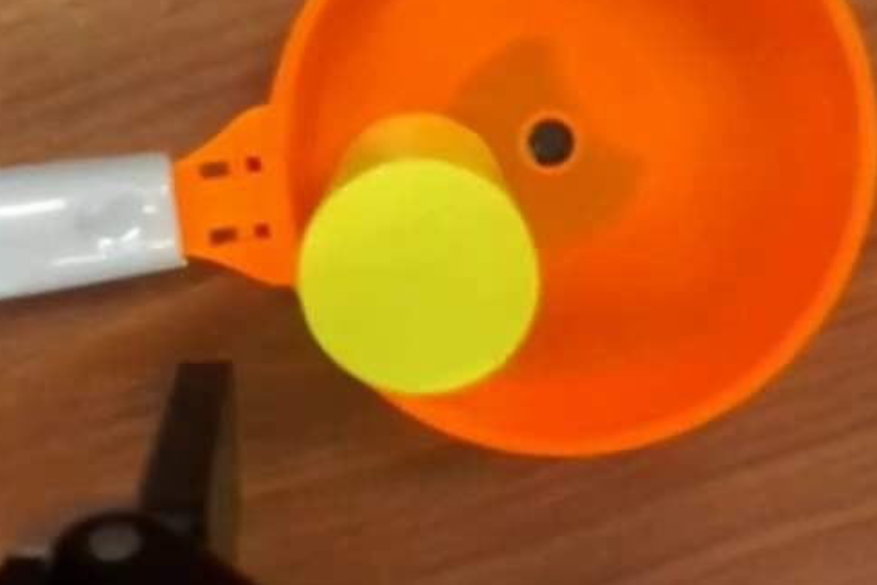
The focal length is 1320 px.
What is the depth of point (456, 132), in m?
0.199
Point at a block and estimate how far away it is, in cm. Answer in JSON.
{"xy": [422, 279], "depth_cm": 15.7}
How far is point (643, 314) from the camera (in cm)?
21.5
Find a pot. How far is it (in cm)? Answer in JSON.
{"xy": [703, 153], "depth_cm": 21.4}
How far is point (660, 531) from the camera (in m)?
0.236
